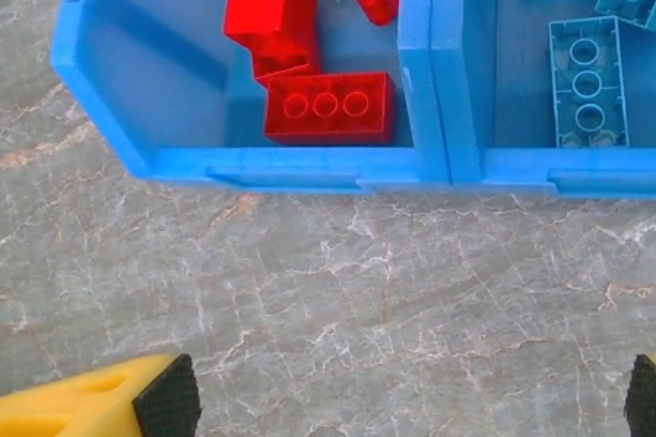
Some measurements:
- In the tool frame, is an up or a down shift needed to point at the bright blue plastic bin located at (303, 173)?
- down
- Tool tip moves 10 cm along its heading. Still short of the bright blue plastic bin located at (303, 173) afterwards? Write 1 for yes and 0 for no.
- 1
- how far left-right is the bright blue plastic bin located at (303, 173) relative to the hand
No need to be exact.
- left: 0.05 m
